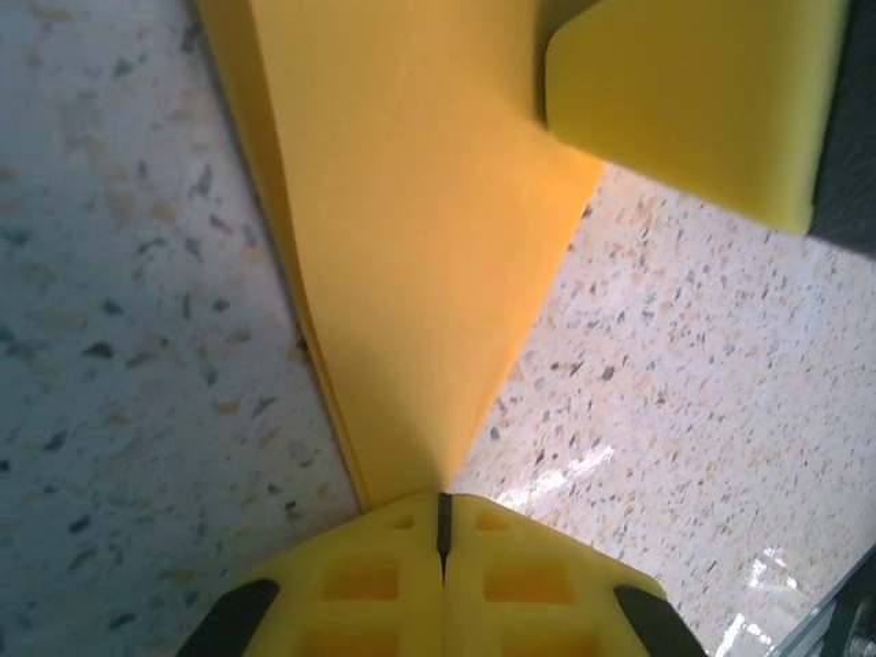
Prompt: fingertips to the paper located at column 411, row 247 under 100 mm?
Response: Yep.

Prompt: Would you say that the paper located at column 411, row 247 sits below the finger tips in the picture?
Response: Nope.

